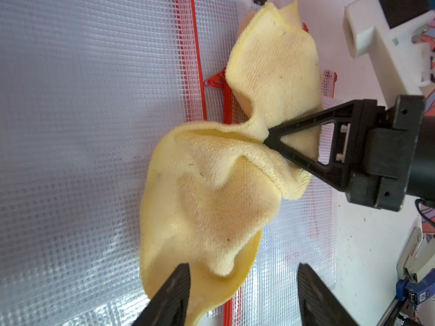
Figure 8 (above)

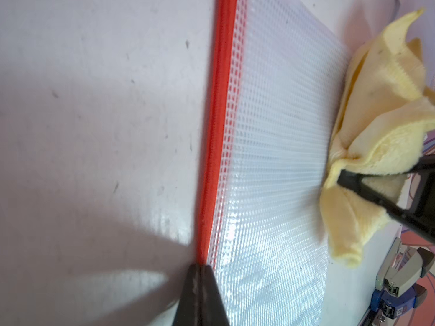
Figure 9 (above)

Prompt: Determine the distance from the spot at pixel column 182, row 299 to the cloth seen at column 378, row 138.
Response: 149 mm

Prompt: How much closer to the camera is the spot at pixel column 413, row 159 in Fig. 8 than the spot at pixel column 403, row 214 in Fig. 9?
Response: 49 mm

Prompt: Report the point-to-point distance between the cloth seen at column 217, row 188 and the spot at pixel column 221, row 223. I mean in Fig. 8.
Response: 24 mm

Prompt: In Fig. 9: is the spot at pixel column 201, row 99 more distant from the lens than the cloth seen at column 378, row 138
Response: no

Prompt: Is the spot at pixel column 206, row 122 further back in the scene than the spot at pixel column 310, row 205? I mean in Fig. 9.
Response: no

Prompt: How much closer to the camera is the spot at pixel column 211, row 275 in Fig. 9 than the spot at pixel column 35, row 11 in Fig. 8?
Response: 35 mm

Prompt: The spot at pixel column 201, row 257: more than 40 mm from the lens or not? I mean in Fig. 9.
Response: yes

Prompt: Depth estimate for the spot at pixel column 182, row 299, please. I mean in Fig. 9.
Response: 70 mm

